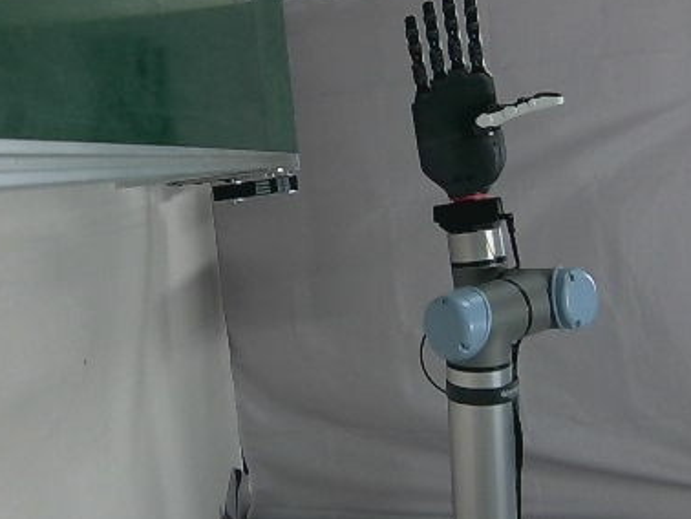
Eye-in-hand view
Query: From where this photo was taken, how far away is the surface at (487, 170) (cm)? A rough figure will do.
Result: 108 centimeters
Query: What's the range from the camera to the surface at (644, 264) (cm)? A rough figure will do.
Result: 140 centimeters
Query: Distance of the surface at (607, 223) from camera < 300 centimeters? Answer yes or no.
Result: yes
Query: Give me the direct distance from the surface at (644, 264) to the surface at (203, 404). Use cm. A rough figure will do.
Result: 75 centimeters
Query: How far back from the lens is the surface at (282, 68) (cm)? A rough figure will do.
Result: 108 centimeters
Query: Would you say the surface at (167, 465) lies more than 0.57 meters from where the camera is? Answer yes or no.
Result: yes
